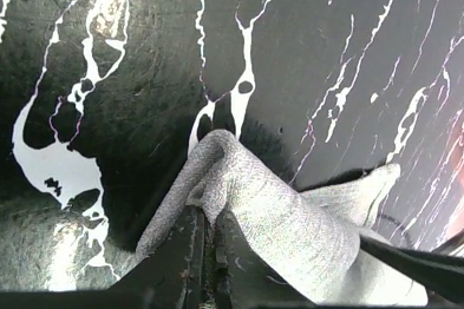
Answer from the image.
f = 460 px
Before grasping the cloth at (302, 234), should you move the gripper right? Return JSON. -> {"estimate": true}
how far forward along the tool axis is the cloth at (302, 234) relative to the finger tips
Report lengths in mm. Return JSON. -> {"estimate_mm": 12}
